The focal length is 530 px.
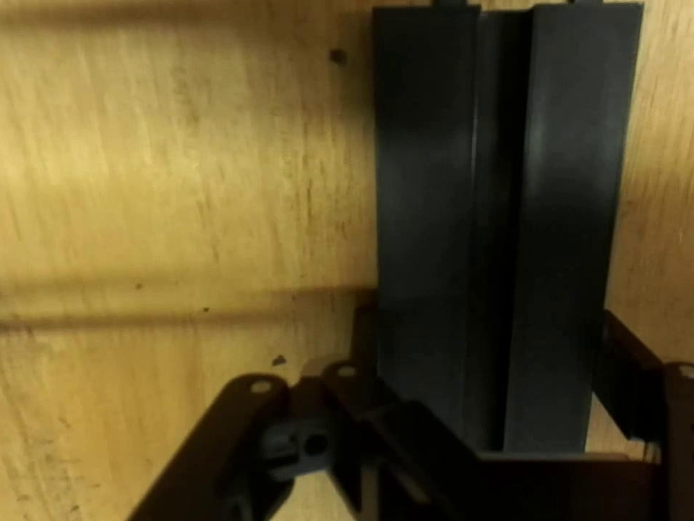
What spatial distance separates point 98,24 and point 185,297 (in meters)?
0.08

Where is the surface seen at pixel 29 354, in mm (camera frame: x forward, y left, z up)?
(171, 97, -29)

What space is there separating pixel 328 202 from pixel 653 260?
10.4cm

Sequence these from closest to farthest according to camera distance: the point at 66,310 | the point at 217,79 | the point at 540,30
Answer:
the point at 540,30
the point at 217,79
the point at 66,310

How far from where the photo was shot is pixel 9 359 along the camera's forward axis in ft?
0.56

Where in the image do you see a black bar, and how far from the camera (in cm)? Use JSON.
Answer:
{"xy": [554, 210], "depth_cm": 13.4}

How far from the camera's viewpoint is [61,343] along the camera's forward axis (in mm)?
170

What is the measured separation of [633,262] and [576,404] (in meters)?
0.05

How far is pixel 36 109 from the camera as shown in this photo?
0.15m

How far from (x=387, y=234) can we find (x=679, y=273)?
0.325 feet

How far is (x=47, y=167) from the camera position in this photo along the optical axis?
151mm

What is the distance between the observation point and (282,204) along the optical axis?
6.09 inches

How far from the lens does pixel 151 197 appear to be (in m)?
0.15

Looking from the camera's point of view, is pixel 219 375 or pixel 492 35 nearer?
pixel 492 35

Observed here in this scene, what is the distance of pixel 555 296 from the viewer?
0.14 m

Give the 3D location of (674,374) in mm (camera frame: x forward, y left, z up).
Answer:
(116, -75, -26)

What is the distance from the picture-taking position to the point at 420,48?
123mm

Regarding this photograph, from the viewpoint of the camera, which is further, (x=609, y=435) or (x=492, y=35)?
(x=609, y=435)
